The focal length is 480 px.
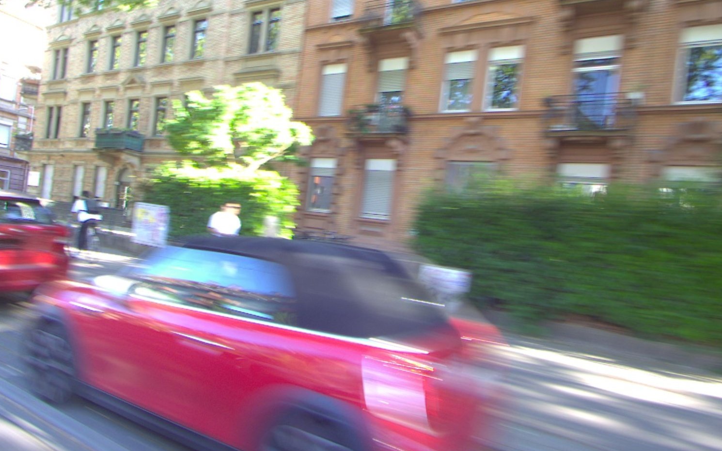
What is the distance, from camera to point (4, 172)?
43.8 metres

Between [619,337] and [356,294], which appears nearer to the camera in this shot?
[356,294]

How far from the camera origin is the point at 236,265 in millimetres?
2959

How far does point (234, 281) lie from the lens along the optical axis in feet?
14.8

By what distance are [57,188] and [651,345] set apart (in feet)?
103

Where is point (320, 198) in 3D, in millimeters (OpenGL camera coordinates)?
(-1663, 1015, -19160)

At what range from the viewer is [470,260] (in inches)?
369

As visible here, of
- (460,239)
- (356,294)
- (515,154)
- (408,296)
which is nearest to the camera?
(356,294)

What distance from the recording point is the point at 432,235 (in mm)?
9704

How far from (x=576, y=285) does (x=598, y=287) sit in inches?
12.9

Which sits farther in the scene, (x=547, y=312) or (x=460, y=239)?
(x=460, y=239)

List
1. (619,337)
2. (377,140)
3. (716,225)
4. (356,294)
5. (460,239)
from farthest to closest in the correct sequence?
(377,140)
(460,239)
(619,337)
(716,225)
(356,294)

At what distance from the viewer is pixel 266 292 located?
3028 mm

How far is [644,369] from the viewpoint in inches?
279

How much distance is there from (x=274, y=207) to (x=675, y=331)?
859 cm

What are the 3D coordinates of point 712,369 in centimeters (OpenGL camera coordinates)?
(527, -209, -737)

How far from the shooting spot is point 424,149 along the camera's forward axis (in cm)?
1677

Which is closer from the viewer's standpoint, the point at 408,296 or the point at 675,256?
the point at 408,296

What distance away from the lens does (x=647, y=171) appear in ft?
44.3

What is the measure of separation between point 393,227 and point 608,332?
9606 millimetres

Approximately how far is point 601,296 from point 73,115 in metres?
29.7

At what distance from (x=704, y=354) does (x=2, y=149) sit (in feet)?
164

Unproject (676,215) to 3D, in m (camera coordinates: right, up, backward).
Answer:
(4.83, 0.15, -7.57)
